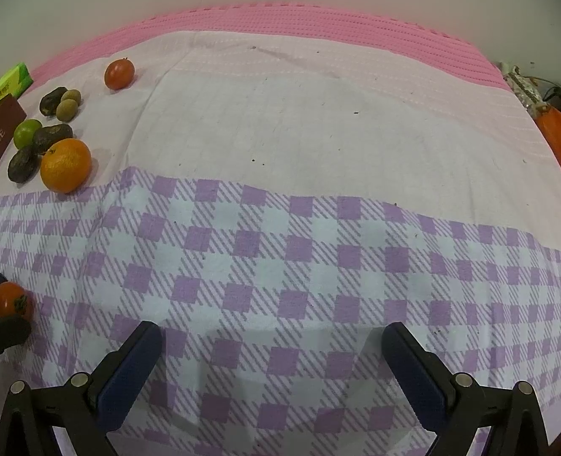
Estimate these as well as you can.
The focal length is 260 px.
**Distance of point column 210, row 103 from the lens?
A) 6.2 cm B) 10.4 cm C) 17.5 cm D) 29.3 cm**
C

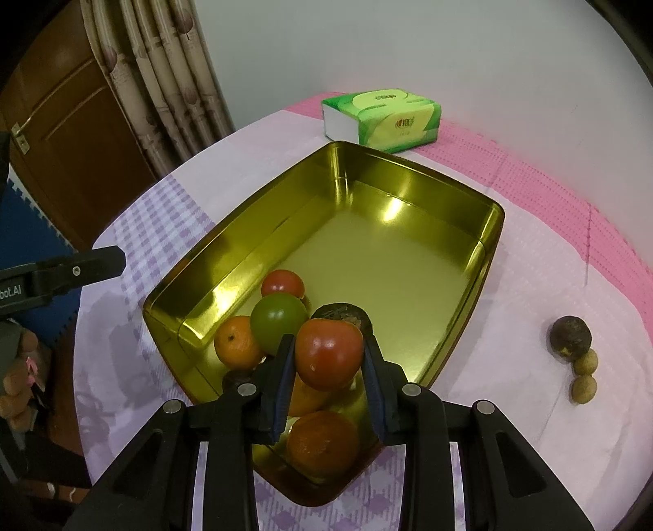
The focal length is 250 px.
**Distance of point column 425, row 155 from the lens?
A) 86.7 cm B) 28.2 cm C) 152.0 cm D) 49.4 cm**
B

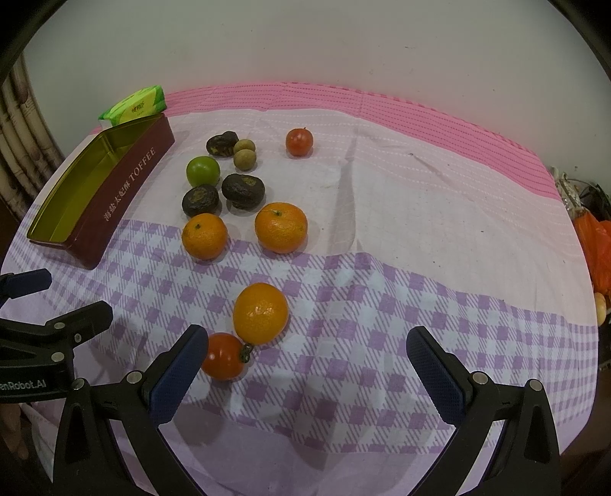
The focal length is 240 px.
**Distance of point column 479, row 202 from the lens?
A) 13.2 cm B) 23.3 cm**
B

